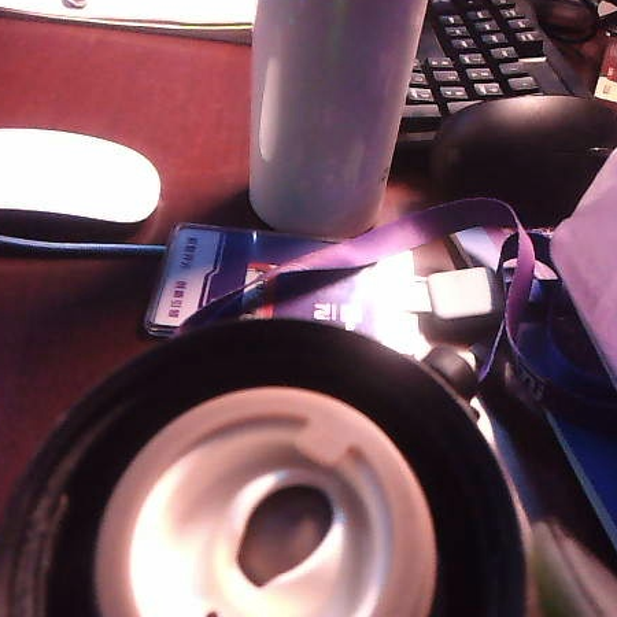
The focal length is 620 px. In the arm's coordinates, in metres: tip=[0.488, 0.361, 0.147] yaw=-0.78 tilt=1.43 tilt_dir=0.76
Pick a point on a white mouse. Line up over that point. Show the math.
White mouse: pixel (33, 170)
Spot straight below the gripper: (282, 528)
Error right in the image ≈ -0.119 m
Error up in the image ≈ 0.190 m
Image right, in the arm's axes = (cos(yaw), sin(yaw)) = (cos(-0.78), sin(-0.78)) = (0.711, -0.703)
Image up, in the arm's axes = (-sin(yaw), cos(yaw)) = (0.703, 0.711)
Move = error right * image right + error up * image up = -0.119 * (0.711, -0.703) + 0.190 * (0.703, 0.711) = (0.049, 0.219) m
Goal = tip + move = (0.488, 0.361) + (0.049, 0.219) = (0.537, 0.580) m
Length of the move = sqrt(0.049^2 + 0.219^2) = 0.224 m
Lined up already (within 0.02 m)? 0.224 >= 0.02, so no
